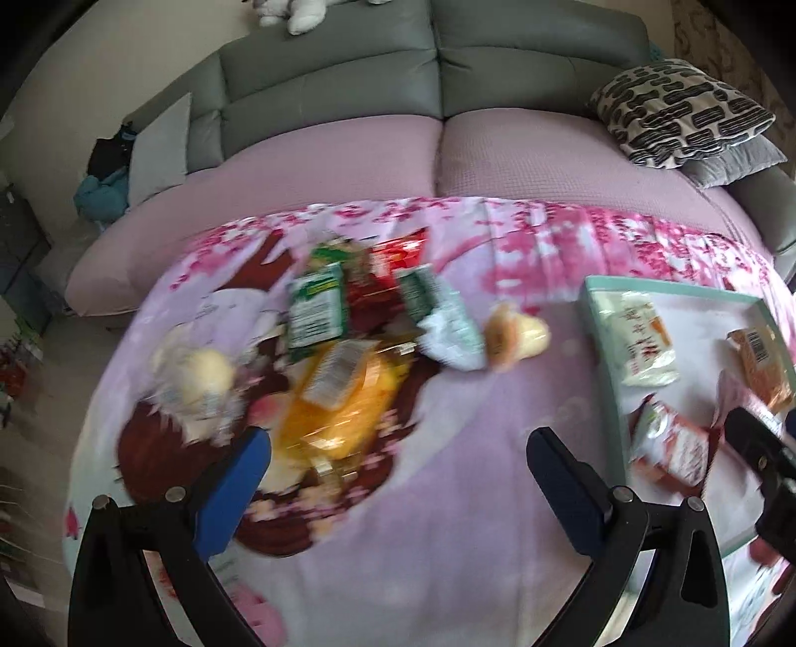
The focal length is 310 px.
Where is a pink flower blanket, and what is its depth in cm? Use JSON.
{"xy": [448, 498], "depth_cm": 16.3}
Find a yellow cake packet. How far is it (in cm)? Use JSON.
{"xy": [344, 398], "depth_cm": 17.0}
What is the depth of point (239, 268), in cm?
31.6
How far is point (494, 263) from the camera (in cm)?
26.3
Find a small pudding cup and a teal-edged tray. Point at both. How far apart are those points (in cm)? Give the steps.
Small pudding cup: at (518, 336), depth ≈ 18.3 cm
Teal-edged tray: at (592, 319), depth ≈ 18.9 cm
Difference in the image plane ≈ 6.7 cm
Depth difference = 18.9 - 18.3 = 0.6 cm
Straight-line distance = √(difference in the image plane² + depth difference²) = √(6.7² + 0.6²) = 6.7 cm
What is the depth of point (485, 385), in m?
0.201
